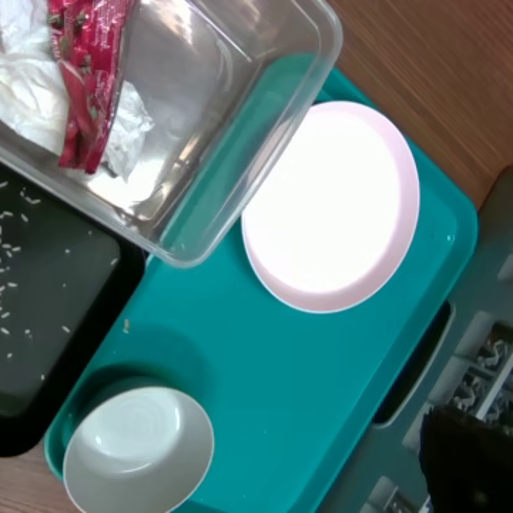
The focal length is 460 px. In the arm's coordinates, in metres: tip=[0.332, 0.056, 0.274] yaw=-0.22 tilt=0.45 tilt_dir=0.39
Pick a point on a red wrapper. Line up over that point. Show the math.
Red wrapper: pixel (89, 22)
Going straight down, the gripper lands at: (66, 230)
Gap right in the picture: about 0.016 m
Gap up in the picture: about 0.137 m
Picture right, in the arm's axes = (cos(yaw), sin(yaw)) = (cos(-0.22), sin(-0.22)) = (0.976, -0.218)
Picture up, in the arm's axes = (-sin(yaw), cos(yaw)) = (0.218, 0.976)
Move = gap right * picture right + gap up * picture up = 0.016 * (0.976, -0.218) + 0.137 * (0.218, 0.976) = (0.045, 0.130) m
Target = tip + move = (0.332, 0.056) + (0.045, 0.130) = (0.377, 0.186) m
Length of the move = sqrt(0.045^2 + 0.130^2) = 0.138 m
Lined up before moving (within 0.02 m)? 0.138 >= 0.02, so no
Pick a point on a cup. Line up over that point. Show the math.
Cup: pixel (138, 453)
Going straight down, the gripper lands at: (66, 230)
Gap right in the picture: about 0.051 m
Gap up in the picture: about -0.202 m
Picture right, in the arm's axes = (cos(yaw), sin(yaw)) = (cos(-0.22), sin(-0.22)) = (0.976, -0.218)
Picture up, in the arm's axes = (-sin(yaw), cos(yaw)) = (0.218, 0.976)
Move = gap right * picture right + gap up * picture up = 0.051 * (0.976, -0.218) + (-0.202) * (0.218, 0.976) = (0.006, -0.208) m
Target = tip + move = (0.332, 0.056) + (0.006, -0.208) = (0.338, -0.152) m
Length of the move = sqrt(0.006^2 + (-0.208)^2) = 0.208 m
Lined up before moving (within 0.02 m)? 0.208 >= 0.02, so no
